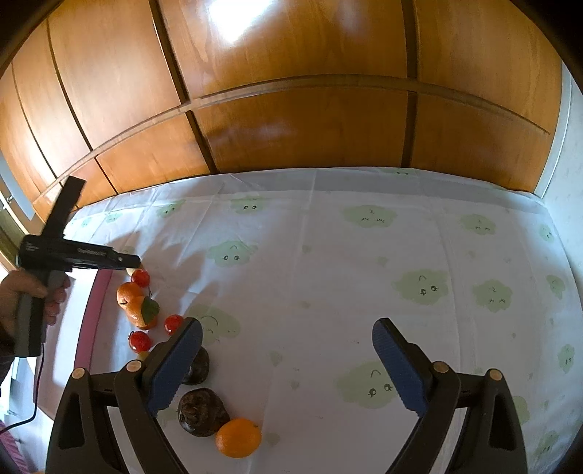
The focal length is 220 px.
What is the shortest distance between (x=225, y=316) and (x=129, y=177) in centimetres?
51.2

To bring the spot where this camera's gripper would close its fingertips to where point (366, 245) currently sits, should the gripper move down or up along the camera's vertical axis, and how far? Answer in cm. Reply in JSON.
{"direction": "up", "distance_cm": 4.7}

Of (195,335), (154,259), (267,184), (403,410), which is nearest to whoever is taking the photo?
(195,335)

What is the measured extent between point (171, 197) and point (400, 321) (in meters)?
0.440

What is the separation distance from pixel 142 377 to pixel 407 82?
42.0 cm

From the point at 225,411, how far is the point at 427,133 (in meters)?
0.468

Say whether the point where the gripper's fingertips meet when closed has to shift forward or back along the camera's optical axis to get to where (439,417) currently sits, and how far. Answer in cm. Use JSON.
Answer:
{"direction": "back", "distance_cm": 8.9}

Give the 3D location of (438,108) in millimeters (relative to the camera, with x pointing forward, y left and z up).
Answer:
(241, -245, 236)

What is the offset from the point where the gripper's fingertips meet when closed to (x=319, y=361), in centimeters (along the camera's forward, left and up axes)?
(6.0, -2.8, -6.2)

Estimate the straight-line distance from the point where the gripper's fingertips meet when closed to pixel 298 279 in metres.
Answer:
0.118

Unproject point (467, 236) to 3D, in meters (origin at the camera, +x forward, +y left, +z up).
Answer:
(0.239, -0.253, 0.026)

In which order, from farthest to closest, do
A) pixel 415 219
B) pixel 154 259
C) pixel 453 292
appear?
pixel 154 259 → pixel 415 219 → pixel 453 292

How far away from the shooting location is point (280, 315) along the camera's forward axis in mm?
224

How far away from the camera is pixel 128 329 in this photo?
9.06 inches

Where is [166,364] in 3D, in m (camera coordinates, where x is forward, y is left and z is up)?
(0.070, 0.046, -0.042)

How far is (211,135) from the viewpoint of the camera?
36.9 centimetres

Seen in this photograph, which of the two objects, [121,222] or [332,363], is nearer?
[332,363]

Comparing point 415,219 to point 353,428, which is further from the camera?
point 415,219

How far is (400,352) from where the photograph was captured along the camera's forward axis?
7.7 centimetres

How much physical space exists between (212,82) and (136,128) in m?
0.220

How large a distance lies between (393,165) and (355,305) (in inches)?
11.09

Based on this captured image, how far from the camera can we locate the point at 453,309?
189mm

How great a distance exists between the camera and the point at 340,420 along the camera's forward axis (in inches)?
5.93

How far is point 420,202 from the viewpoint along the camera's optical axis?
0.288 meters

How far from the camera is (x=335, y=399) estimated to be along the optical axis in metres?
0.164

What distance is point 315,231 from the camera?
0.933ft

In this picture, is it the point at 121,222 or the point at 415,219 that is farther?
the point at 121,222
